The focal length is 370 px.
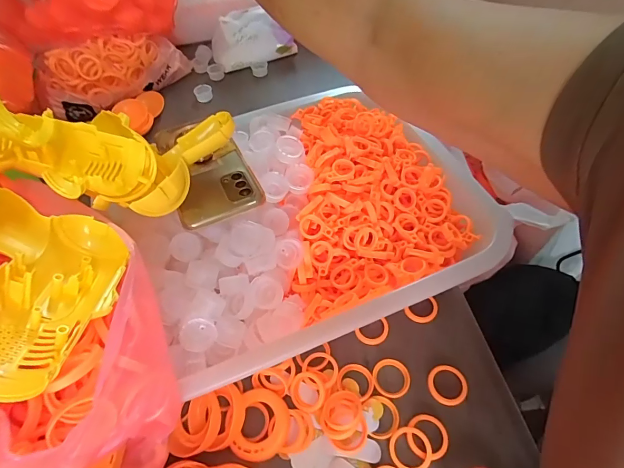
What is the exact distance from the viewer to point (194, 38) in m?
0.715

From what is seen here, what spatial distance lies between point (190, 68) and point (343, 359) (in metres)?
0.580

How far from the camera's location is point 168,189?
0.972 feet

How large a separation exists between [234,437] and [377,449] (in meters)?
0.126

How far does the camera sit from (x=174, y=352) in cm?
30.4

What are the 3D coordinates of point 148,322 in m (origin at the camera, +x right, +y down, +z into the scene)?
(-0.115, 0.062, 0.255)

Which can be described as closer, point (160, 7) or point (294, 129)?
point (294, 129)

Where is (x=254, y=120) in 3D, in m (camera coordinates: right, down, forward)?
(-0.071, -0.139, 0.448)

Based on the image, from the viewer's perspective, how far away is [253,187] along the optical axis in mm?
335

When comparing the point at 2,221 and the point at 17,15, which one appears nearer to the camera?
the point at 2,221

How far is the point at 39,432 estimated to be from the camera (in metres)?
0.211

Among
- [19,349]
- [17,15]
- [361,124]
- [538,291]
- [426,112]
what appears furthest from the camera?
[538,291]

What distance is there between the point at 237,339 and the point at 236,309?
3.1cm

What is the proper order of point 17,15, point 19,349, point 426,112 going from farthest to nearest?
1. point 17,15
2. point 426,112
3. point 19,349

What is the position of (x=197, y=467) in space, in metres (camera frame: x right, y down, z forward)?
(-0.096, 0.195, 0.306)

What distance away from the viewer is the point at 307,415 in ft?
1.118

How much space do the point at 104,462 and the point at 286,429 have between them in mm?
151

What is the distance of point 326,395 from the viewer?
0.344 metres

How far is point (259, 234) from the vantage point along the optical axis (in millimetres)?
348

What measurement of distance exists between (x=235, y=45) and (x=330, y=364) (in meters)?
0.568

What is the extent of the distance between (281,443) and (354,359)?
103mm

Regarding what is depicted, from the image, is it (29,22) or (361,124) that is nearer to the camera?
(361,124)

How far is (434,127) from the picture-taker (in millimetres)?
259
